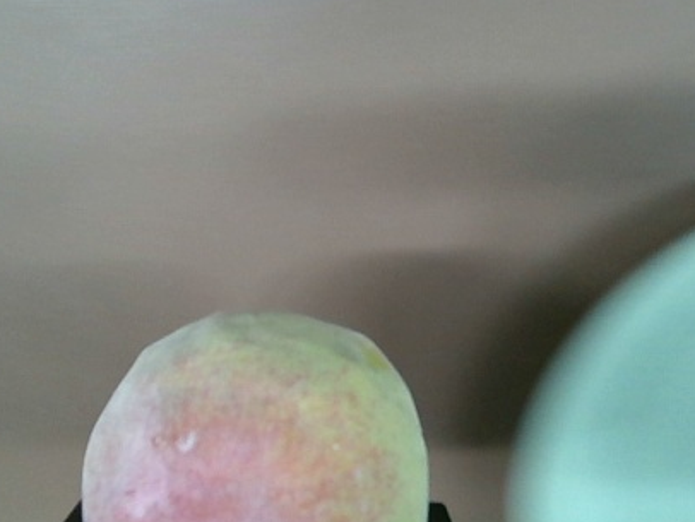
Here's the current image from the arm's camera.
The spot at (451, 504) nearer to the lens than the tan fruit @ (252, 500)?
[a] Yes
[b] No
b
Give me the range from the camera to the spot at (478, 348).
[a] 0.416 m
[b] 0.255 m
b
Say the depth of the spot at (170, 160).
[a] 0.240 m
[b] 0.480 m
a
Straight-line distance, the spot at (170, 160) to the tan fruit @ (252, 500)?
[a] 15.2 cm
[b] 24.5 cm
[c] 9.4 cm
a
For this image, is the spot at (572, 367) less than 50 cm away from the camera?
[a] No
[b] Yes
b
